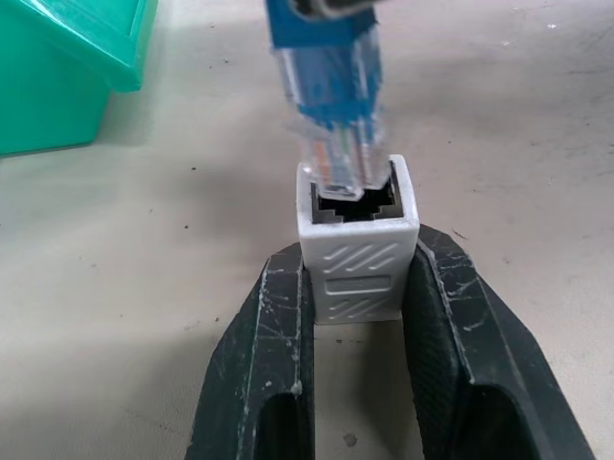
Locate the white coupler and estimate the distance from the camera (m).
column 356, row 249, 0.079 m
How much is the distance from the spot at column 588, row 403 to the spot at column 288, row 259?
About 0.063 m
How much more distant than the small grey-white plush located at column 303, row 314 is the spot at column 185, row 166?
Not in the image
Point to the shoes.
Shoes not found
